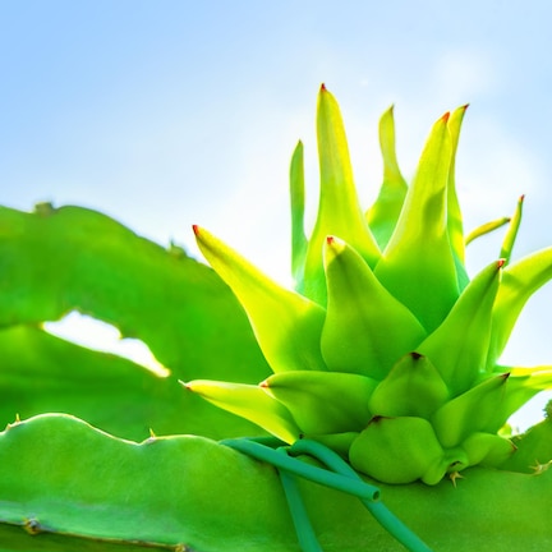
### camera-to-point at (54, 363) minus camera-to-point at (433, 152)? (in cm) Format: JSON
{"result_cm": 14.1}

### Distance from the green dragon fruit near (389, 320) to the green string near (304, 469)? (in cm) Format: JSON
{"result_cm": 5.2}

### What's the distance from my viewpoint to the green string near (304, 469)? (in cm) Format: JSON
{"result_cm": 40.1}

### What's the z-distance of the green dragon fruit near (389, 320) from the camera? (in cm) Format: JSON
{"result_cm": 41.7}

